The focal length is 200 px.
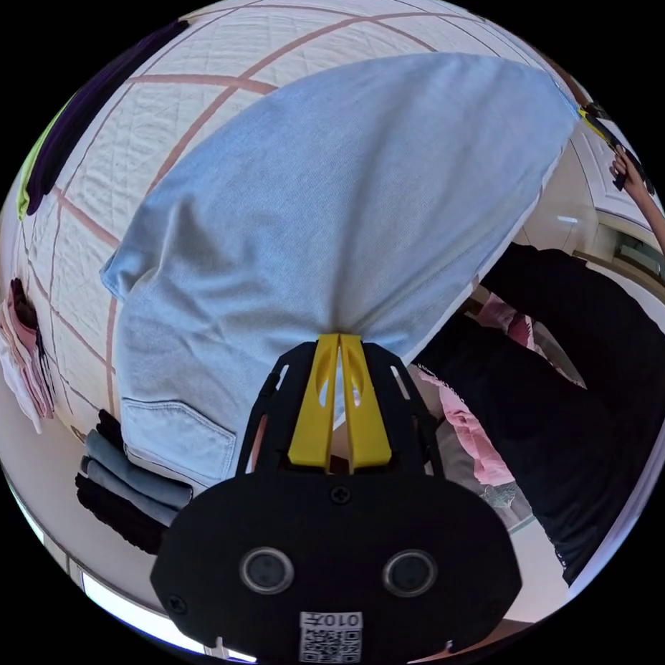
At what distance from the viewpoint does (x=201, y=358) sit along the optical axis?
0.159 m

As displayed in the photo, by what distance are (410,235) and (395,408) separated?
14.5 centimetres

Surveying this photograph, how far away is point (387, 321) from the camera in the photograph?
193 mm

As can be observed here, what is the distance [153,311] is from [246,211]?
0.356 ft

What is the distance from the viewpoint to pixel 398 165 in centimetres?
12.2

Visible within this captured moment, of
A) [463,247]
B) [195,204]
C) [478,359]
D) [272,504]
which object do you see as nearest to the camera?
[272,504]

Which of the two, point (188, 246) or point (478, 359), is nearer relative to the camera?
point (188, 246)

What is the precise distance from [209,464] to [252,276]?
27.5cm

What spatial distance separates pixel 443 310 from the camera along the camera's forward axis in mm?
207

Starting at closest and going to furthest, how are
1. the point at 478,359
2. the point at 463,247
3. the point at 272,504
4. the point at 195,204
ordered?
1. the point at 272,504
2. the point at 195,204
3. the point at 463,247
4. the point at 478,359

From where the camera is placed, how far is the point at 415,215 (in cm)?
14.6

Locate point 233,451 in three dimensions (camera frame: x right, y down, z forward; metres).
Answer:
(-0.133, 0.156, 0.220)

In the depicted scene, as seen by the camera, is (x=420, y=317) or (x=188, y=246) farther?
(x=420, y=317)

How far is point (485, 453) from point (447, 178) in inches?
35.47

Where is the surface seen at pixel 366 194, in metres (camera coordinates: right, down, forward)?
(0.026, -0.105, 0.131)

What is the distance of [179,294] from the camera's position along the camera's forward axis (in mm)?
129

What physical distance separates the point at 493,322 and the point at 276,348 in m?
0.651

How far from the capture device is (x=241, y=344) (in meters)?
0.168

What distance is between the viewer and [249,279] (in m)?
0.145

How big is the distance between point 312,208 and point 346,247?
0.130 feet

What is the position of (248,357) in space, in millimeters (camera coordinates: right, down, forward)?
(-78, 23, 175)

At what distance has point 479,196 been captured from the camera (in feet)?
0.473

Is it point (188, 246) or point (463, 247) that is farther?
point (463, 247)
